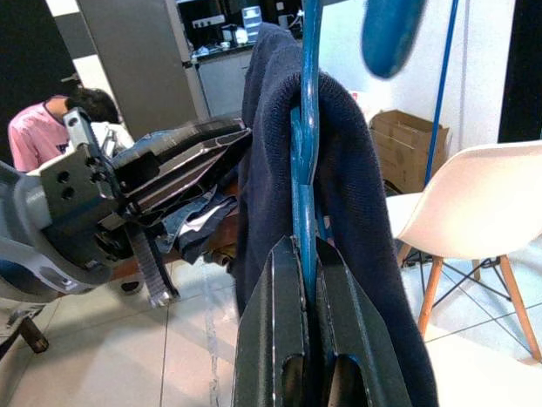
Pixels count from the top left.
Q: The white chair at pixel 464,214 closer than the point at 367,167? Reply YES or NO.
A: NO
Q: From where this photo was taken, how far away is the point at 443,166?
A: 74.3 centimeters from the camera.
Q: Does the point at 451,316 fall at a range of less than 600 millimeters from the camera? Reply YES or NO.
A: NO
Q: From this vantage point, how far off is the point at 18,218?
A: That's 14.9 centimeters.
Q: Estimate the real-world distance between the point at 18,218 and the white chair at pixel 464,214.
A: The distance is about 84.9 centimeters.
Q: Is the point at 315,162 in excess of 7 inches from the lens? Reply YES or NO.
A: NO
